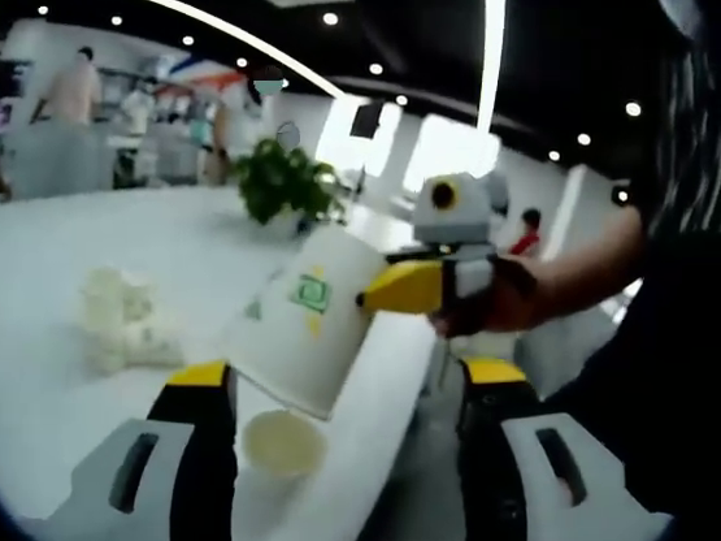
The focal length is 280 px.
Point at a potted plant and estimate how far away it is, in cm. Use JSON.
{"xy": [286, 185], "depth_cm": 76.1}
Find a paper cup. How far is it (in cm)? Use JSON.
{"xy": [294, 341], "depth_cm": 10.8}
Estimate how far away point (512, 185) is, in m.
4.273
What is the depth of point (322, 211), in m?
0.846
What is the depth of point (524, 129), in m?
3.550
